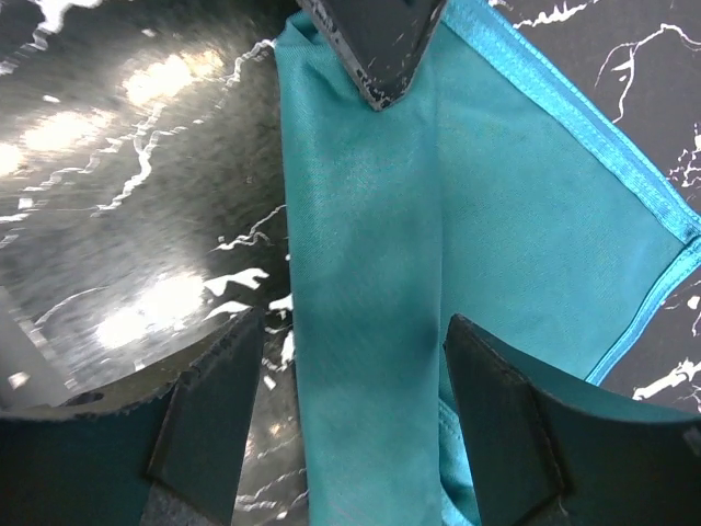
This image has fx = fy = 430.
Question: Can you measure the napkin at (362,275) to pixel (136,315), in m? Answer in JSON.
Answer: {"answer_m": 0.087}

Question: Can you measure pixel (664,35) to pixel (136,263), in m? Answer in JSON.
Answer: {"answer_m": 0.229}

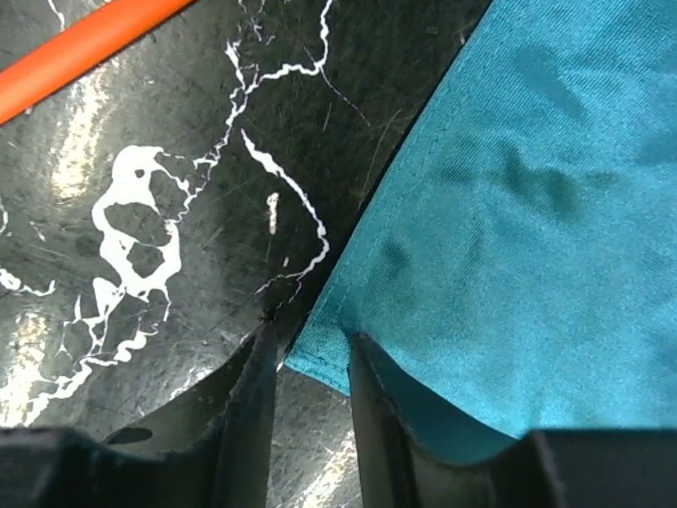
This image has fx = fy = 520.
Question: Can you measure the napkin at (563,188) to pixel (155,211), in m? Answer in JSON.
Answer: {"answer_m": 0.103}

Question: Can you measure the fork handle at (69,48) to pixel (429,86), in m? Answer in JSON.
Answer: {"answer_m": 0.080}

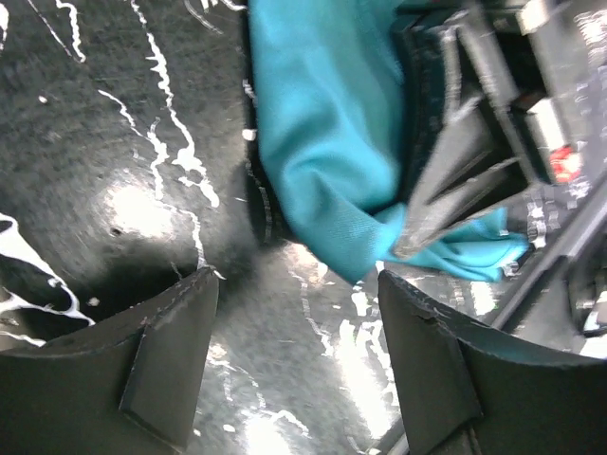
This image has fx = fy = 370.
Question: Can you measure pixel (531,159) to the napkin at (322,142), in m? Answer in JSON.
Answer: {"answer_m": 0.100}

Question: Can you measure pixel (156,173) to pixel (114,275), in m? Answer in JSON.
Answer: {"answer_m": 0.041}

